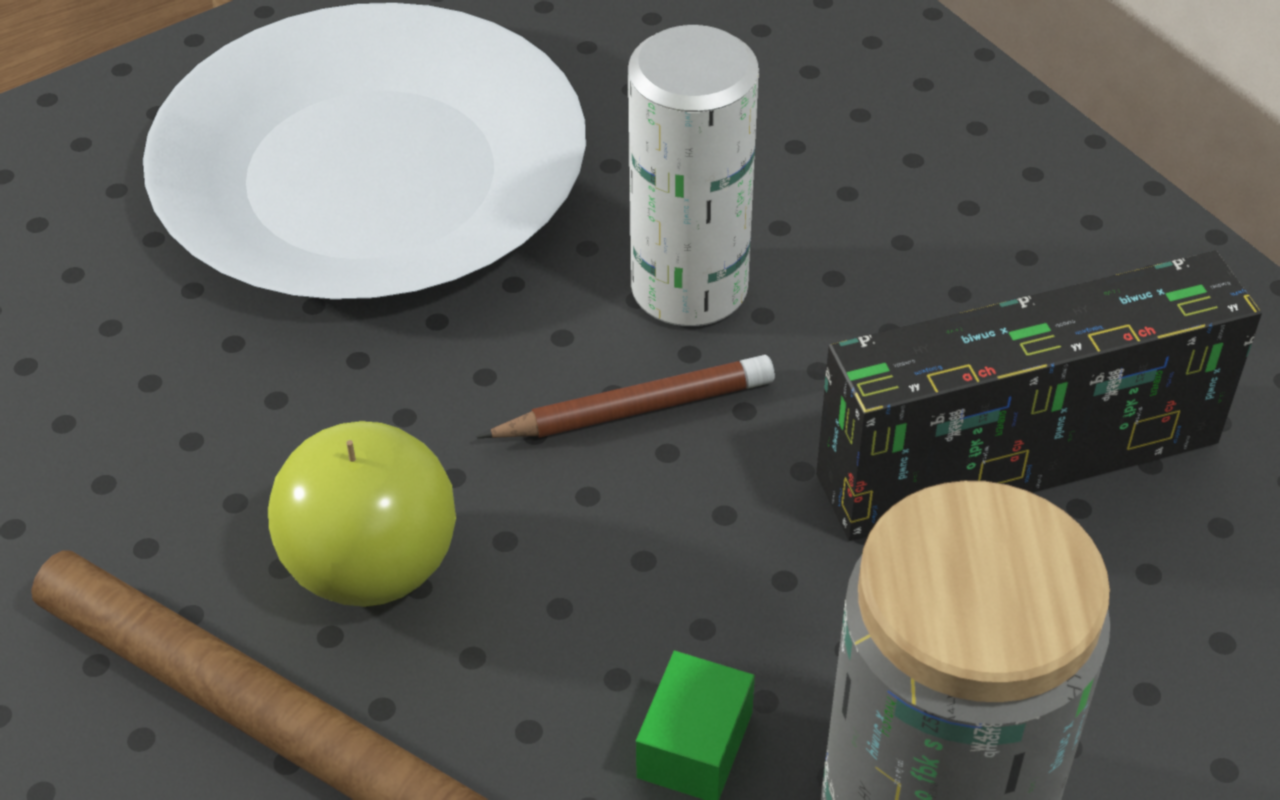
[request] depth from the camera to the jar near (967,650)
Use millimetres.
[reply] 592
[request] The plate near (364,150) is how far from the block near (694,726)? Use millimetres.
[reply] 374
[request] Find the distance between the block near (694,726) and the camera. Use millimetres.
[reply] 722
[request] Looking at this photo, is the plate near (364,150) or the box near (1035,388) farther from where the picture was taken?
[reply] plate
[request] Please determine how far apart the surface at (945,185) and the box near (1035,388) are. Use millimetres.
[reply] 204
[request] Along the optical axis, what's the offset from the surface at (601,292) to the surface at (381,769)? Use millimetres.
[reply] -192
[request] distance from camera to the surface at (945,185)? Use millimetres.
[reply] 950
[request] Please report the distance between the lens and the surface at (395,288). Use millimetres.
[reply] 874
